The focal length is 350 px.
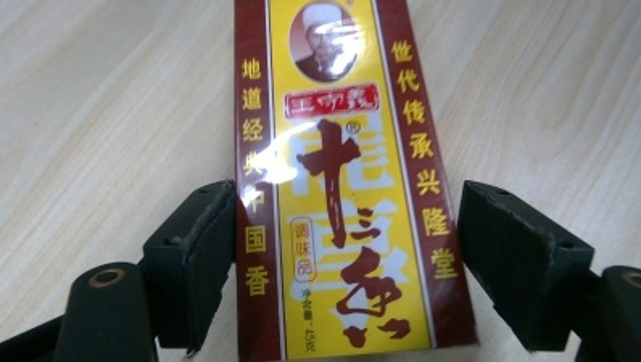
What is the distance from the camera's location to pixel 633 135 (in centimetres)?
12.1

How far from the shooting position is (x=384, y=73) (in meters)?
0.11

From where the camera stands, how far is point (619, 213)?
0.11m

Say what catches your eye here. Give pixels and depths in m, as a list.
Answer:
- flat spice packet [347,189]: 0.095 m

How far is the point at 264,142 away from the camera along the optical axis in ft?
0.33

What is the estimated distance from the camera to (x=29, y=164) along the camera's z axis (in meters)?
0.13

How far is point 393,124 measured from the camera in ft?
0.33

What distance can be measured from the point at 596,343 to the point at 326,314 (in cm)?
5.3

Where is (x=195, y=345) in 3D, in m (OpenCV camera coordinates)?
(-0.024, 0.032, 0.067)

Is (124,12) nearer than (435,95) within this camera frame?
No

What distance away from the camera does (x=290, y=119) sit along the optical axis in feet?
0.34

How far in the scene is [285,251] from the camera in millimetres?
90

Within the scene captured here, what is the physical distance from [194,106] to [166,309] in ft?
0.30

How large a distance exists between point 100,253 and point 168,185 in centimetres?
3.2

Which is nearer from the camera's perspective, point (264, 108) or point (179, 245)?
point (179, 245)

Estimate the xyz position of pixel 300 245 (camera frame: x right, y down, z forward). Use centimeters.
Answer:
(-0.5, 1.7, 9.1)

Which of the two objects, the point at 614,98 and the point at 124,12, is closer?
the point at 614,98

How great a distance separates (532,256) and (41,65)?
18.9cm
